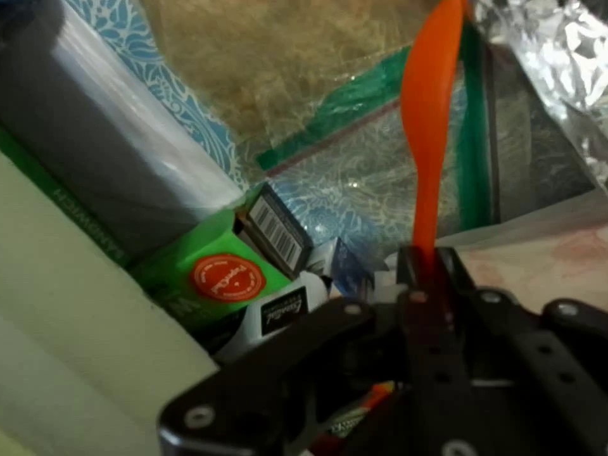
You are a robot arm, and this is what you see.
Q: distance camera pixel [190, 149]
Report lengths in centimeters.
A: 26.4 centimeters
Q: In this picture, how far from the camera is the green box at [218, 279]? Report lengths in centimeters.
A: 23.9 centimeters
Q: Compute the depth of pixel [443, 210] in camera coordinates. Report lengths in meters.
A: 0.256 meters
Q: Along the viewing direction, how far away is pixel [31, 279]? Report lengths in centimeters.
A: 15.5 centimeters
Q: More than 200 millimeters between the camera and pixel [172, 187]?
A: yes
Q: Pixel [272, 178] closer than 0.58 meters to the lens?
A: yes
